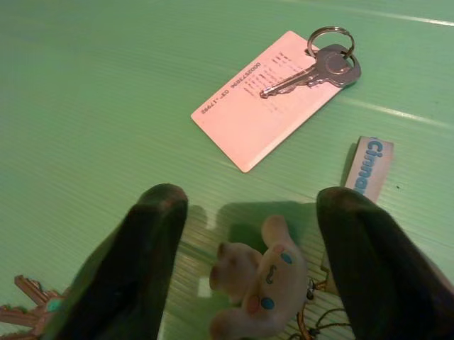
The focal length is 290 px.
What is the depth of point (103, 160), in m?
0.171
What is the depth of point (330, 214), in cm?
9.5
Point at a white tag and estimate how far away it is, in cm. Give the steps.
Position in the image: (369, 163)
Edges: (352, 161), (387, 174)
Apparent span = √((387 − 352)² + (174 − 161)²) = 37 px
True span ≈ 1.6 cm
Depth = focal length × true span ÷ apparent span = 290 × 1.6 ÷ 37 = 12.5 cm
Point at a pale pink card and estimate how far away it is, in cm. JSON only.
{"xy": [267, 102], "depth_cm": 15.3}
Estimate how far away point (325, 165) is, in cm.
13.9
